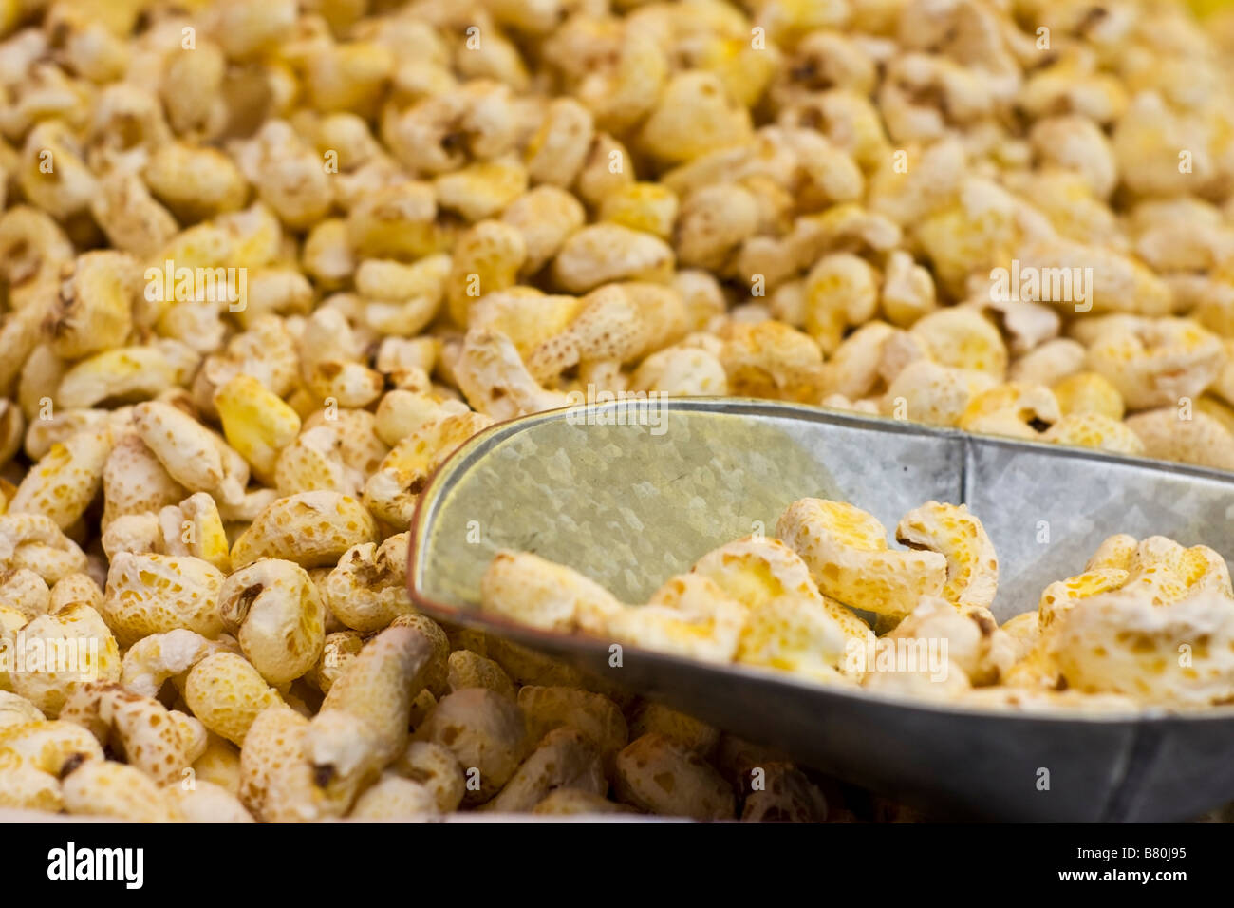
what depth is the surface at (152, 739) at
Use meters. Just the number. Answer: 0.229
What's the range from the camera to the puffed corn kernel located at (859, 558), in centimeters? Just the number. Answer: 24.0
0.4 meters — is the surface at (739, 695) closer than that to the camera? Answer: yes
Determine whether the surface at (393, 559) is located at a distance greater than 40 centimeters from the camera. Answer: no
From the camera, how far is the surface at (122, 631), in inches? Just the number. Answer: 9.9
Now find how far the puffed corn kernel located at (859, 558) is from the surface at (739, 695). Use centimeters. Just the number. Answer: 3.9
